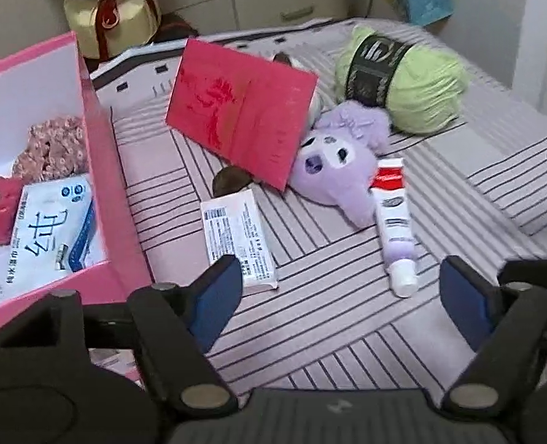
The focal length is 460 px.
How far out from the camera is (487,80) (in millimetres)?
437

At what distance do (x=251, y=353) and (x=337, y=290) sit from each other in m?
0.069

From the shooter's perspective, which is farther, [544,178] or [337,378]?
[544,178]

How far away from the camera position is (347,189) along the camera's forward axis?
1.044 ft

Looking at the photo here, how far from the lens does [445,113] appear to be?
355 millimetres

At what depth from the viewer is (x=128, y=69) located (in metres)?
0.530

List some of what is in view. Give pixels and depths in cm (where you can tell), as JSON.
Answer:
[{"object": "tube", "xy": [396, 232], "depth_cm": 29.6}, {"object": "pink box", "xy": [104, 146]}, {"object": "red card", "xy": [239, 110], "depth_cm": 35.7}, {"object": "striped table", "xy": [331, 343], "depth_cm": 26.8}]

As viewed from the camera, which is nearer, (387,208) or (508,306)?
(508,306)

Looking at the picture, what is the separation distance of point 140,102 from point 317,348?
1.117 ft

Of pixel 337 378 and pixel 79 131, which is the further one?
pixel 79 131

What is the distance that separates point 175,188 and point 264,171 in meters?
0.083

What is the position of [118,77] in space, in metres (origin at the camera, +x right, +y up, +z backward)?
(-0.196, 0.172, -0.527)

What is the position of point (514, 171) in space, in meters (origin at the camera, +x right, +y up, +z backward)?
(0.197, 0.038, -0.339)

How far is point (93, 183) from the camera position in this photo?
0.726ft

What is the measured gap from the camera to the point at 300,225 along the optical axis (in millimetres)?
334

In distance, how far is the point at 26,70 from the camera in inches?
14.25

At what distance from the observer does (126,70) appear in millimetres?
528

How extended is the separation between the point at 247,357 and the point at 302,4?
1.104 m
